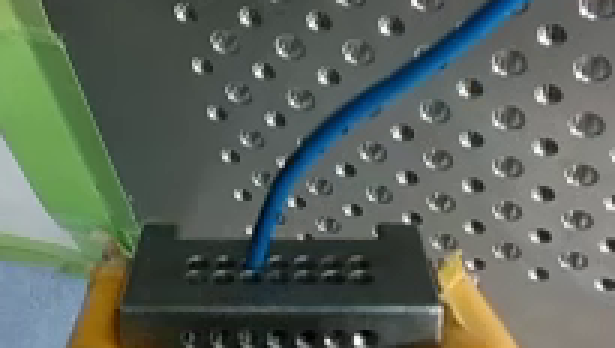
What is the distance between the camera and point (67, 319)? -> 0.450 m
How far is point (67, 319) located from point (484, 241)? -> 0.239 m
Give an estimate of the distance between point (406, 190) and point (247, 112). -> 0.057 m
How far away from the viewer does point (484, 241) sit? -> 0.299 m
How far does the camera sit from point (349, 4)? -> 0.241 m
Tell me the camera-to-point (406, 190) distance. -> 0.291 m
